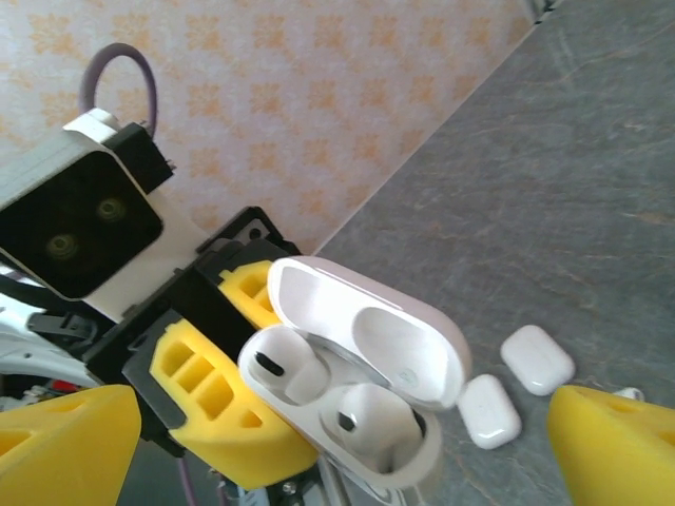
<question>To drag a selection box from the center of the lid to the center of the earbud at (378, 427) in top-origin pixel coordinates, would the y displacement be positive or negative?</question>
<answer>Positive.</answer>
<question>Suppose the image is a map with north at the top. Is the lid north of the earbud at (378, 427)?</question>
<answer>Yes.</answer>
